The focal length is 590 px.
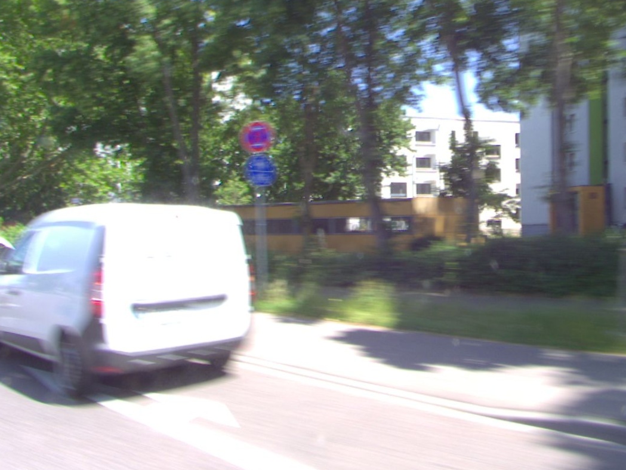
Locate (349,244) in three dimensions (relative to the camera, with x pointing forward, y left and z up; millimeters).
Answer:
(19106, -1251, -303)

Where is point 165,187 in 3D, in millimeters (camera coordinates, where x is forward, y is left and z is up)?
(21391, 5008, 1570)

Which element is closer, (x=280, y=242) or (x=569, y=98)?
(x=569, y=98)

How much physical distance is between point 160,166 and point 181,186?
40.4 inches

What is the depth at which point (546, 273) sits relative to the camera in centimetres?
1097

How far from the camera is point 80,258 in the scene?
5.80m

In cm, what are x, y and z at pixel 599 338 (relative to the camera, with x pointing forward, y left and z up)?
(672, -349, -122)

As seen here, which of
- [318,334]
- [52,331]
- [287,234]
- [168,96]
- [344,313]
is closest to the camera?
[52,331]

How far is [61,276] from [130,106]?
16.0 meters

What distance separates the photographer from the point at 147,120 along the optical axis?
68.6 ft

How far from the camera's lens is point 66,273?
5.96 meters

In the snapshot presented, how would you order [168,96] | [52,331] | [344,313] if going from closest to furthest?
[52,331] → [344,313] → [168,96]

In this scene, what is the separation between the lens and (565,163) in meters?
11.7

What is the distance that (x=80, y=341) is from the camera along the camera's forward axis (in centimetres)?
553

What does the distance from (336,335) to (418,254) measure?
5.83 metres

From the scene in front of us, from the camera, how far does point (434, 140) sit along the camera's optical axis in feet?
216

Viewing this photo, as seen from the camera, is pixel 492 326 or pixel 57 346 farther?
pixel 492 326

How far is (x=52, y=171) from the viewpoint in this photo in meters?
38.8

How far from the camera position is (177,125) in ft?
64.1

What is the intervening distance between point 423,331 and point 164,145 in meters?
15.2

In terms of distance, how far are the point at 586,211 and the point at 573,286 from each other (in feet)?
85.5

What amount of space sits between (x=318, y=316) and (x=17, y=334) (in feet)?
14.4

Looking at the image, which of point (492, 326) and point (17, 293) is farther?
point (492, 326)
